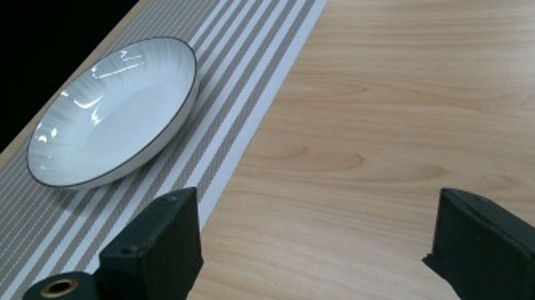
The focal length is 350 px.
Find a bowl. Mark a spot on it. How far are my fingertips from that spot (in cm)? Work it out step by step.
Where the fingertips would meet: at (315, 208), depth ≈ 11.2 cm
Bowl: at (114, 118), depth ≈ 35.2 cm
Forward = object depth − fingertip depth = 35.2 − 11.2 = 24.0 cm
Right of the fingertips ≈ -18.6 cm
Down from the fingertips ≈ -7.7 cm
Total distance = √(forward² + right² + down²) = √(24.0² + (-18.6)² + (-7.7)²) = 31.3 cm
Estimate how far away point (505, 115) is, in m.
0.207
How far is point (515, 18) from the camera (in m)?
0.244
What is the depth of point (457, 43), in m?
0.250
